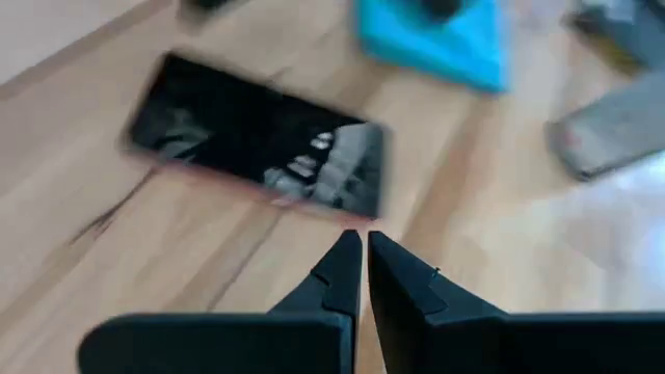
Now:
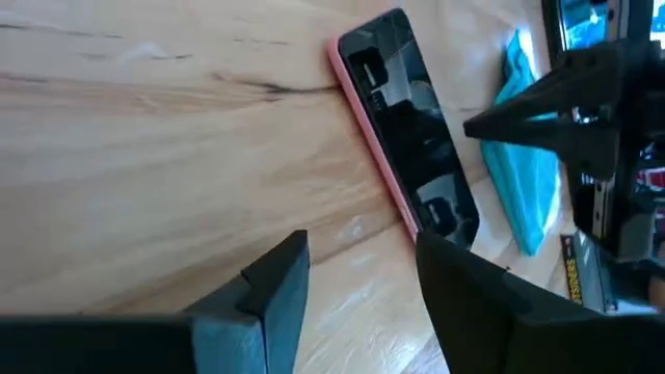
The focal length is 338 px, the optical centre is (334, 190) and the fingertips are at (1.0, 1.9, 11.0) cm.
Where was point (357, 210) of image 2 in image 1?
[241, 228]
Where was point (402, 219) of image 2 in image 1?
[286, 207]
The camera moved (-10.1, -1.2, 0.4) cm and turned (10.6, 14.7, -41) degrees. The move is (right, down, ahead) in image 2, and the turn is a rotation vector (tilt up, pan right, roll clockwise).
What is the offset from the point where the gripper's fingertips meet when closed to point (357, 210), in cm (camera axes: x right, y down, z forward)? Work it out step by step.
Same point in image 1: (241, 228)
Lens distortion: small
Without the rotation = (241, 228) rotated by (-10.6, -14.7, 41) degrees = (117, 182)
Disparity in x = 117 - 357 = -240 px
Pixels from centre = 117 - 334 = -217 px
Depth = (focal length · move right - pixels from centre · move ahead) / disparity = (338 · (-10.1) - (-217) · 0.4) / (-240) = (-3413.8 - (-86.8)) / (-240) = -3327 / (-240) = 13.9 cm
Right of the camera = (x - centre x) · depth / focal length = (357 - 334) · 13.9 / 338 = 0.9 cm
Down from the camera = (y - centre y) · depth / focal length = (210 - 190) · 13.9 / 338 = 0.8 cm
Offset = (right, down, depth) - fingertips = (0.9, 0.8, 13.9) - (1.0, 1.9, 11.0) = (-0.1, -1.1, 2.9) cm
Would closing now pinch that exact spot? no
